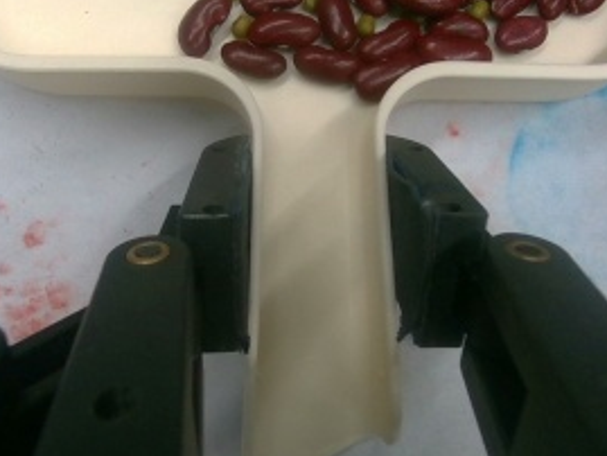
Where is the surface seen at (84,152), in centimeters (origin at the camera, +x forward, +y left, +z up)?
(10.9, 5.0, 1.7)

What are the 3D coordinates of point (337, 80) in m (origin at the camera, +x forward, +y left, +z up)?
(0.103, -0.007, 0.031)

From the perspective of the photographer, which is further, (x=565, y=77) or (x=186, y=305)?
(x=565, y=77)

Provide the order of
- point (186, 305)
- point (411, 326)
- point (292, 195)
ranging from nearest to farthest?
point (186, 305)
point (411, 326)
point (292, 195)

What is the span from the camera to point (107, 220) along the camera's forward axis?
0.107 meters

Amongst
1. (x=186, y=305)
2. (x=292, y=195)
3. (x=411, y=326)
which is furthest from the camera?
(x=292, y=195)

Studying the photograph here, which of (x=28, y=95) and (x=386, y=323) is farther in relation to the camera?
(x=28, y=95)

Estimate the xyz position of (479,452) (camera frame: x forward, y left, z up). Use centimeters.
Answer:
(10.5, -3.7, -4.7)

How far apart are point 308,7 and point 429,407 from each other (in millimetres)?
90

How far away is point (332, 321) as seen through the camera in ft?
0.315

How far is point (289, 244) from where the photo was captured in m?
0.098

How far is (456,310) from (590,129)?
77 mm

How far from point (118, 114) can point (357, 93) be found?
5.5cm

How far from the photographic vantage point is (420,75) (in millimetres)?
90

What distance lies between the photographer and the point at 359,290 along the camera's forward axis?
96mm

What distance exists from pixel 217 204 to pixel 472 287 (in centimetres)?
3.5

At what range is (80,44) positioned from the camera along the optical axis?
0.348 feet

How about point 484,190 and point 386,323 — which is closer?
point 386,323

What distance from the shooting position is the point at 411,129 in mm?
111

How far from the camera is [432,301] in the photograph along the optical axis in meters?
0.067

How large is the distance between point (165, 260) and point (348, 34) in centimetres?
7.0

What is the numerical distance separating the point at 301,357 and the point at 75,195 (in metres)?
0.061

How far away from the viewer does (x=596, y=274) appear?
11.3 centimetres
